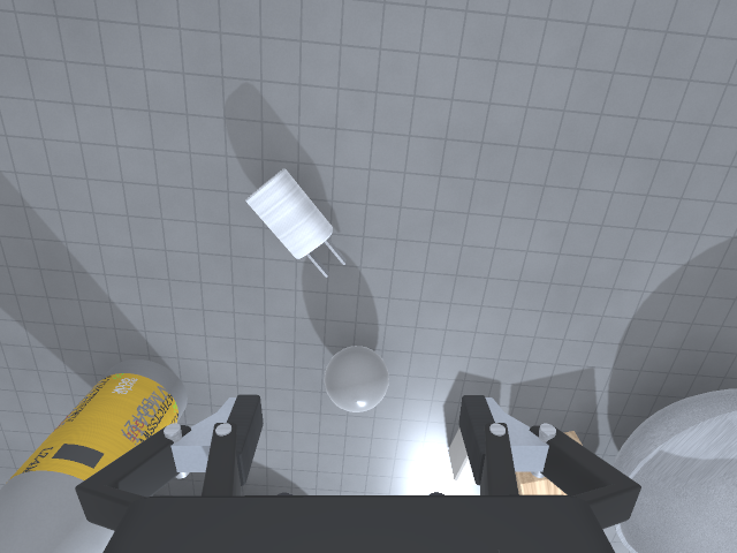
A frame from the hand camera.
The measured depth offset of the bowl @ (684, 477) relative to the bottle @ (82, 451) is 0.103 m.
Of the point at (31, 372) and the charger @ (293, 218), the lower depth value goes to the charger @ (293, 218).
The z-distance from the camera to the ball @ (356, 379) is 0.242 m.
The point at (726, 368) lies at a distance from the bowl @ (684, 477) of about 0.097 m.
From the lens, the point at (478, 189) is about 0.232 m away.
